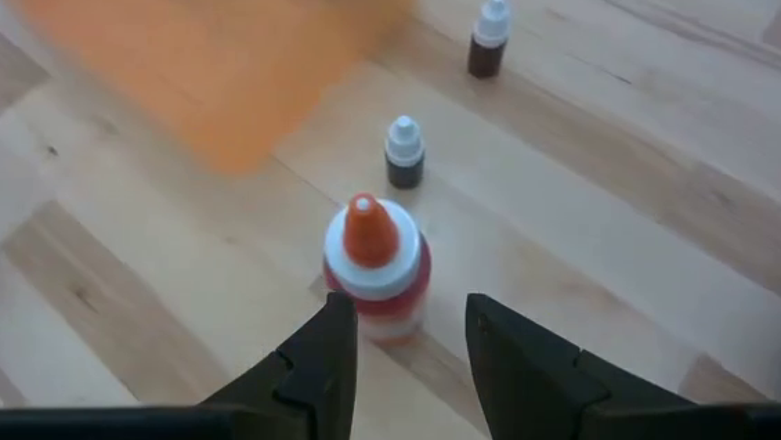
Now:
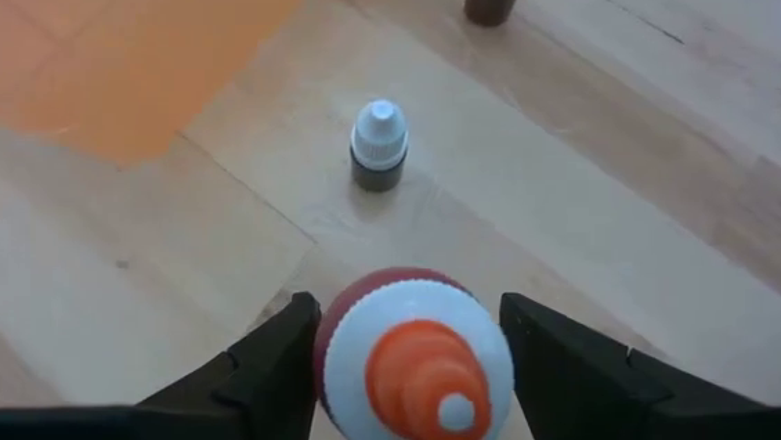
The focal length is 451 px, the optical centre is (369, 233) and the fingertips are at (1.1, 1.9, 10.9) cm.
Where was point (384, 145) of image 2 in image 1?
[408, 146]
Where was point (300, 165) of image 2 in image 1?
[351, 173]
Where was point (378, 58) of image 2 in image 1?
[406, 102]
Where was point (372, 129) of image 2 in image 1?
[398, 134]
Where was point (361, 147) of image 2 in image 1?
[392, 149]
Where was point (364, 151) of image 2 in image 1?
[394, 152]
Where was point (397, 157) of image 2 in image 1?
[417, 155]
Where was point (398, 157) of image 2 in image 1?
[418, 156]
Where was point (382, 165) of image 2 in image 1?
[407, 161]
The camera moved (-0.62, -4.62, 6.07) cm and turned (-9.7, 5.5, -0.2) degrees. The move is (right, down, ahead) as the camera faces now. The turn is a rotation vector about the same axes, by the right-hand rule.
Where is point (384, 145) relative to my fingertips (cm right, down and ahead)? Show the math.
Same point in image 1: (408, 146)
Lens distortion: small
Without the rotation = (408, 146) rotated by (9.7, -5.5, 0.2) degrees = (366, 64)
Shift in y = 64 - 145 = -81 px
Pixels from centre = 64 - 233 = -169 px
Depth = (focal length * move down - pixels from centre * move ahead) / shift = (451 * (-4.62) - (-169) * 6.07) / (-81) = (-2083.62 - (-1025.83)) / (-81) = -1057.79 / (-81) = 13.1 cm
Right of the camera = (x - centre x) * depth / focal length = (384 - 369) * 13.1 / 451 = 0.4 cm
Down from the camera = (y - centre y) * depth / focal length = (145 - 233) * 13.1 / 451 = -2.6 cm
From the fingertips = (right, down, depth) - fingertips = (0.4, -2.6, 13.1) - (1.1, 1.9, 10.9) = (-0.7, -4.5, 2.2) cm
Between the fingers? no
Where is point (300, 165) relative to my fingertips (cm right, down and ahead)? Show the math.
Same point in image 1: (351, 173)
Lens distortion: small
Without the rotation = (351, 173) rotated by (9.7, -5.5, 0.2) degrees = (306, 92)
Shift in y = 92 - 165 = -73 px
Pixels from centre = 92 - 233 = -141 px
Depth = (focal length * move down - pixels from centre * move ahead) / shift = (451 * (-4.62) - (-141) * 6.07) / (-73) = (-2083.62 - (-855.87)) / (-73) = -1227.75 / (-73) = 16.8 cm
Right of the camera = (x - centre x) * depth / focal length = (300 - 369) * 16.8 / 451 = -2.6 cm
Down from the camera = (y - centre y) * depth / focal length = (165 - 233) * 16.8 / 451 = -2.5 cm
From the fingertips = (right, down, depth) - fingertips = (-2.6, -2.5, 16.8) - (1.1, 1.9, 10.9) = (-3.7, -4.4, 5.9) cm
Between the fingers? no
